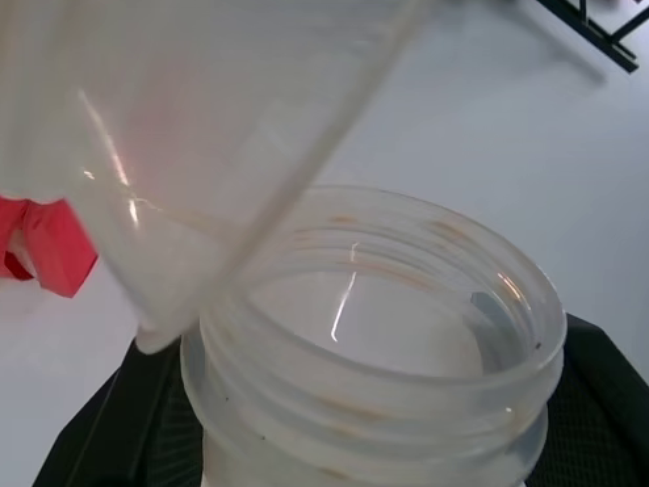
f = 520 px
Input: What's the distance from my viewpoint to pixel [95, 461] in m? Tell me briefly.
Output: I'd say 0.057 meters.
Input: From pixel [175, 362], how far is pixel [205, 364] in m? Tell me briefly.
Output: ~0.004 meters
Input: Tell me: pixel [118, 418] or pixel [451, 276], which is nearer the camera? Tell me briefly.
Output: Looks like pixel [118, 418].
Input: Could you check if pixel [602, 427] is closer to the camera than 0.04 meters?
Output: no
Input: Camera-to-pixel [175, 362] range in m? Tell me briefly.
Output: Its depth is about 0.068 meters.
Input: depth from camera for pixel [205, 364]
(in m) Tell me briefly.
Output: Roughly 0.068 meters from the viewpoint.
